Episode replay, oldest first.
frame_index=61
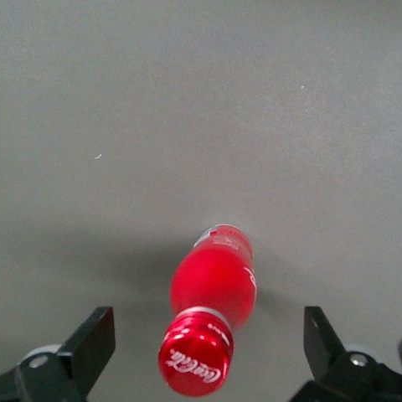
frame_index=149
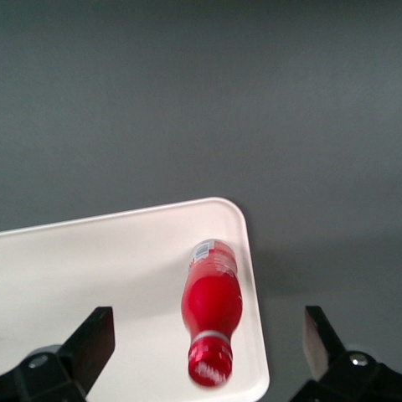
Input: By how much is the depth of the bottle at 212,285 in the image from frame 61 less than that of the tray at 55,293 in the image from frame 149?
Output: 225 mm.
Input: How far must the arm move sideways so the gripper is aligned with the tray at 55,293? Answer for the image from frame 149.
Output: 189 mm to the left.
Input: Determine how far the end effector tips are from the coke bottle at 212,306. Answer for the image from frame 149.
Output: About 89 mm.
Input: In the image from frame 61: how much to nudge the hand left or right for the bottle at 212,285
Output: 4 mm to the right.
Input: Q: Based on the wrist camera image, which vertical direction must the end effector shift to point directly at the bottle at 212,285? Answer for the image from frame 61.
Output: Up.
